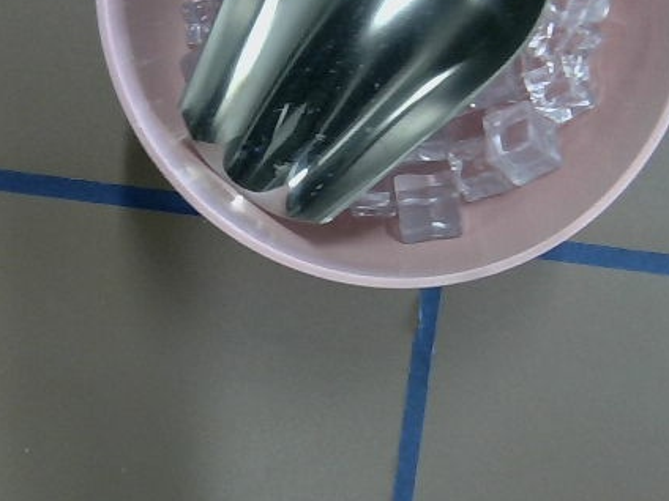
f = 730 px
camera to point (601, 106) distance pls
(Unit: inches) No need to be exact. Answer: 11 in
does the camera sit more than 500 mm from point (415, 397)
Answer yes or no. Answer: no
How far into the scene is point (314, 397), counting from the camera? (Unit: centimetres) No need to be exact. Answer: 35 cm
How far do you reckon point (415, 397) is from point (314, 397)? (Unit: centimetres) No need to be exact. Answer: 5 cm
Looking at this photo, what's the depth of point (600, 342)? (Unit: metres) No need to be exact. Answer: 0.36 m
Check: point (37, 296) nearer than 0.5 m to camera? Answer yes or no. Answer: yes
